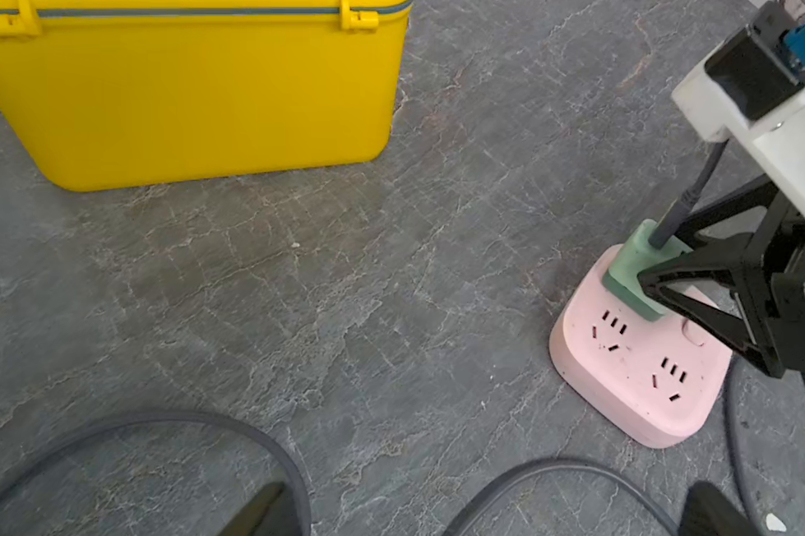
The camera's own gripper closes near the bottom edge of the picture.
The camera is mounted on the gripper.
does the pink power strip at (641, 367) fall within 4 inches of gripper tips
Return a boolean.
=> false
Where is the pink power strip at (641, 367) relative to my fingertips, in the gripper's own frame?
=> right 3.6 inches; down 5.4 inches; forward 7.1 inches
